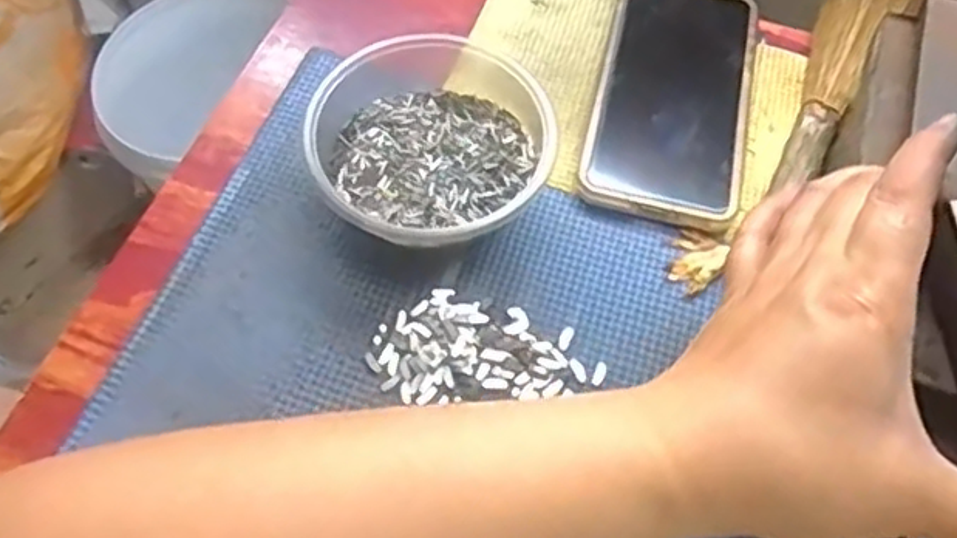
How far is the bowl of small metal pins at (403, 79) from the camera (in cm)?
41.6
